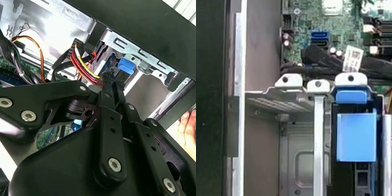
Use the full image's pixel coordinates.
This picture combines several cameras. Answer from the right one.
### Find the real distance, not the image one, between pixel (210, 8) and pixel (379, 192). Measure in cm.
roughly 13.4 cm

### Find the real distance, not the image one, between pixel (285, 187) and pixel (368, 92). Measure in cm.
roughly 18.7 cm

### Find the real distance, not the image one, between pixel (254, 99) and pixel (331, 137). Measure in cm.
roughly 7.3 cm

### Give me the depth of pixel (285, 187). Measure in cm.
The camera is 33.3 cm from pixel (285, 187).

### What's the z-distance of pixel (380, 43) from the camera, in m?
Approximately 0.305 m.

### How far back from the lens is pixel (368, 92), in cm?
17.8 cm from the camera.

